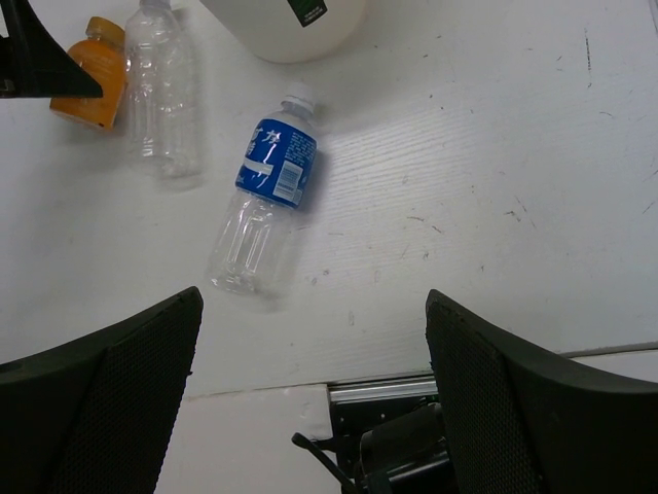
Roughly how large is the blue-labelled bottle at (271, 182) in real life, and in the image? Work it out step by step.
Real size ≈ 22.0 cm
Edges: (235, 291), (304, 84)
Apparent size = sqrt((304 - 235)^2 + (291 - 84)^2) = 218 px
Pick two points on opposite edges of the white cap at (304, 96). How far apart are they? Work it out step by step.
Real size ≈ 2.8 cm
Edges: (287, 89), (315, 101)
Apparent size = sqrt((315 - 287)^2 + (101 - 89)^2) = 30 px
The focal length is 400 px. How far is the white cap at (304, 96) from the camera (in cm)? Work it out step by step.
Depth = focal length * real size / apparent size = 400 * 2.8 / 30 = 37.3 cm
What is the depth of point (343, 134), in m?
0.409
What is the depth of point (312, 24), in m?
0.360
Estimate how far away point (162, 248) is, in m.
0.458
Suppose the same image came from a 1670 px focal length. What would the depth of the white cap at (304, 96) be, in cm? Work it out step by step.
Depth = focal length * real size / apparent size = 1670 * 2.8 / 30 = 155.9 cm
